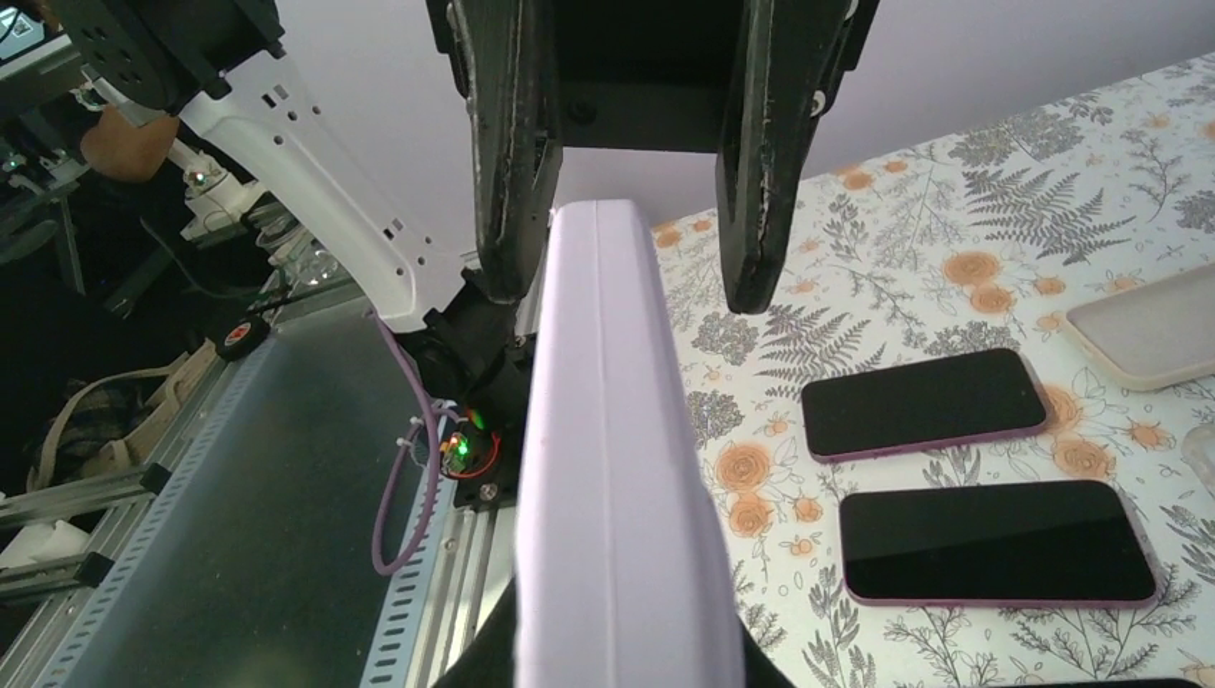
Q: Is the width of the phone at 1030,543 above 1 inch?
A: yes
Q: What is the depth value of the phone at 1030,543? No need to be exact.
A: around 34 centimeters
